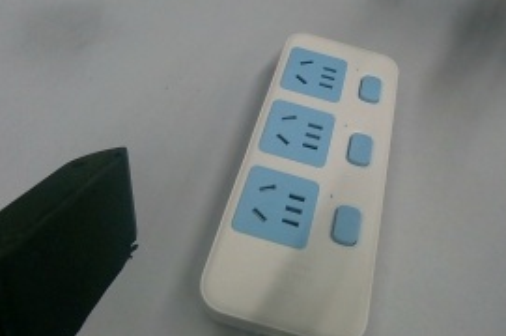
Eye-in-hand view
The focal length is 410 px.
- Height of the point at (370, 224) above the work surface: 3.0 cm.
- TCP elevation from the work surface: 10.7 cm.
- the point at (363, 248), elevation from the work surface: 3.0 cm.
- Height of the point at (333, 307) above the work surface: 3.0 cm.
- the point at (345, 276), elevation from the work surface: 3.0 cm.
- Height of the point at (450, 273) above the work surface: 0.0 cm.
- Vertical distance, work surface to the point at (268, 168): 3.1 cm.
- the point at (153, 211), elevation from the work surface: 0.0 cm.
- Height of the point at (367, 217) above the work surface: 3.0 cm.
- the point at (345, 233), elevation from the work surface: 3.2 cm.
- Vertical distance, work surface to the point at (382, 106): 3.0 cm.
